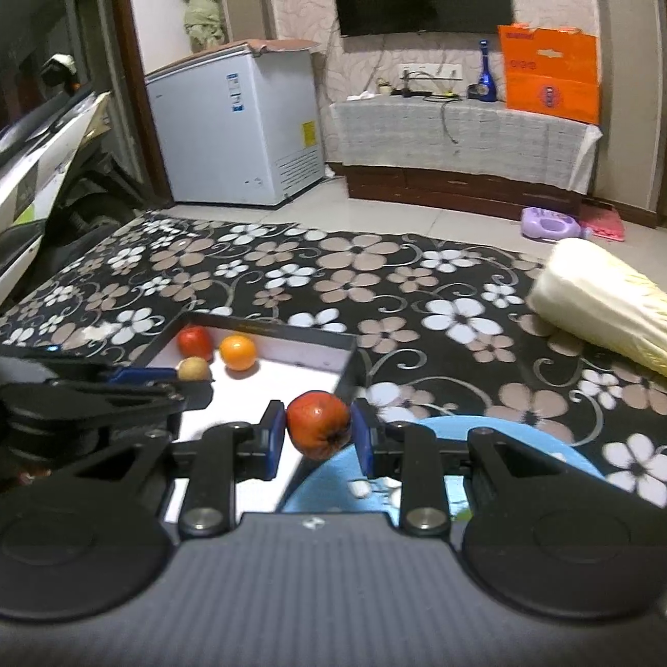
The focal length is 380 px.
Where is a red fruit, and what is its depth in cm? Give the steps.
Position in the image: (319, 425)
Endpoints: (302, 394), (336, 452)
Size in pixels = √((336 - 302)² + (452 - 394)²) = 67 px
Actual size ≈ 2.5 cm
Distance = focal length × actual size / size in pixels = 380 × 2.5 / 67 = 14.2 cm
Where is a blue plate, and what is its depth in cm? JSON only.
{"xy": [336, 487], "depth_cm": 20.9}
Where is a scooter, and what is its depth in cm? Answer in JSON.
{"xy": [57, 195], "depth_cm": 95.1}
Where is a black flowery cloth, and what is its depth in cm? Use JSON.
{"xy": [450, 339], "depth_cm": 32.9}
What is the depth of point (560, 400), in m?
0.254
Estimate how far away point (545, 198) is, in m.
1.370
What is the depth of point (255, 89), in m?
1.521
